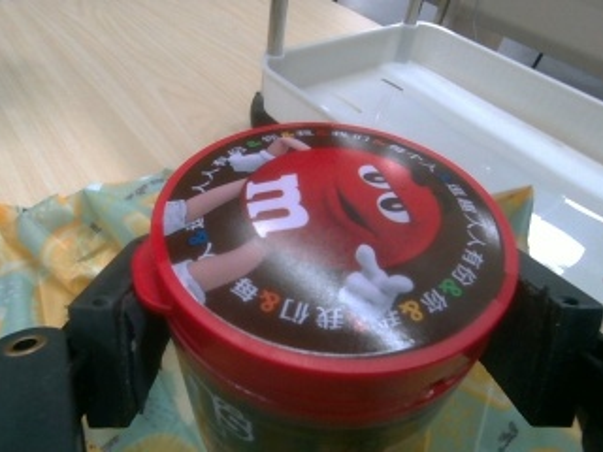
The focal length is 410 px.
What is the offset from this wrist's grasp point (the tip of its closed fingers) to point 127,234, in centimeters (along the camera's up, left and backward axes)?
(0.5, 7.2, -4.8)

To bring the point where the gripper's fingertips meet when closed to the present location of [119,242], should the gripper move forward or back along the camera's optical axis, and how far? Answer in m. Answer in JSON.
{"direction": "forward", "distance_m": 0.051}

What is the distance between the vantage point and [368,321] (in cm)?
6.3

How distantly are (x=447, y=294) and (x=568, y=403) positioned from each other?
0.032 m

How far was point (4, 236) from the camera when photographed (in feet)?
0.526

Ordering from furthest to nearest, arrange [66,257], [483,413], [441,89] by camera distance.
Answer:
[441,89] → [66,257] → [483,413]

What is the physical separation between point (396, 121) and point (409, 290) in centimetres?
29.9

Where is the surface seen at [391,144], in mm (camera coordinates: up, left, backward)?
(19, -21, -98)

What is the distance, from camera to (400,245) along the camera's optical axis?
0.246ft

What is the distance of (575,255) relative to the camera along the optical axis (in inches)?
10.42

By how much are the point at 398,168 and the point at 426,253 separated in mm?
24

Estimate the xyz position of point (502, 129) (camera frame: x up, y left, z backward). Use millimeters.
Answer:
(83, -170, -358)

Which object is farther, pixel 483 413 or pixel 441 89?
pixel 441 89

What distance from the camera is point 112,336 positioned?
6.4cm

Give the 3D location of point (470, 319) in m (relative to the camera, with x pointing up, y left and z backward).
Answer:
(-0.015, -0.026, -0.066)

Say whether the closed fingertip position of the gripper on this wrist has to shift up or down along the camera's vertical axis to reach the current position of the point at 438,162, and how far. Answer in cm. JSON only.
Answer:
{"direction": "up", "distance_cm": 2.3}

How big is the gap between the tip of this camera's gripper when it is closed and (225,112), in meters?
0.301

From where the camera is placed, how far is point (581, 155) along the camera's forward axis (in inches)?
13.62

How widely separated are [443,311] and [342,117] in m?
0.286

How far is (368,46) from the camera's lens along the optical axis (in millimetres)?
375

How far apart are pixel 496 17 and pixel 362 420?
1790 mm

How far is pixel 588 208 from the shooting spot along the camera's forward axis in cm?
29.9

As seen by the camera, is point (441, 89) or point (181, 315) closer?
point (181, 315)

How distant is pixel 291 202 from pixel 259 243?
0.012 meters

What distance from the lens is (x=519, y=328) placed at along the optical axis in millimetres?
79

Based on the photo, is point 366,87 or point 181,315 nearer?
point 181,315

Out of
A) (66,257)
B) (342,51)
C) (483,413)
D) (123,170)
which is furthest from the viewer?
(342,51)
